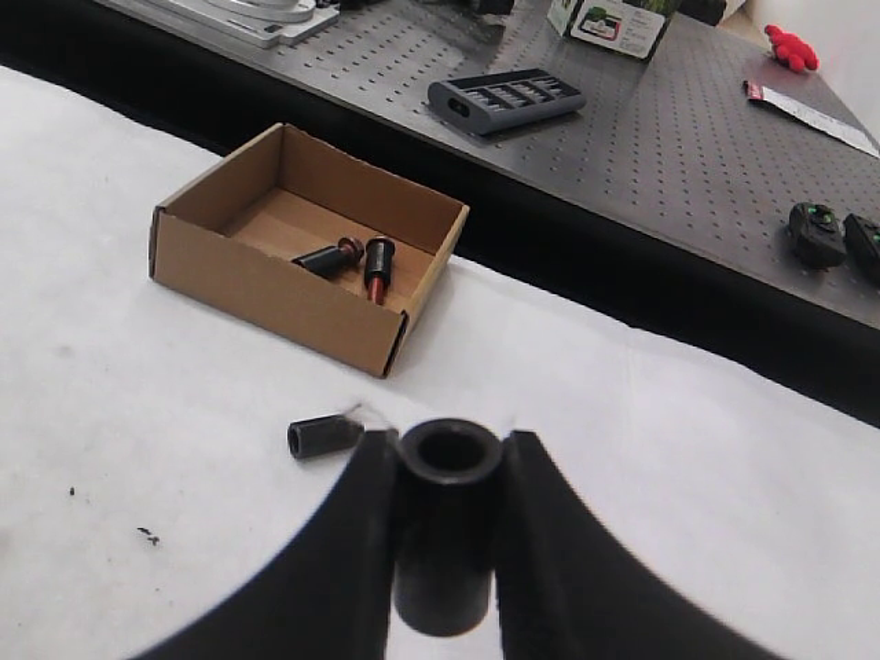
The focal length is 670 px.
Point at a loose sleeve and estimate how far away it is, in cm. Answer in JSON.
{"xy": [321, 439], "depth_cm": 32.9}
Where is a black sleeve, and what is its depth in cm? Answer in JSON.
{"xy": [442, 545], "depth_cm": 10.6}
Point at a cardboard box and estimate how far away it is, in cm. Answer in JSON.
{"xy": [268, 290], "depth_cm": 37.7}
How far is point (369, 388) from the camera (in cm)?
38.4
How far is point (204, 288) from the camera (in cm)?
38.8
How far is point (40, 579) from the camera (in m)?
0.252
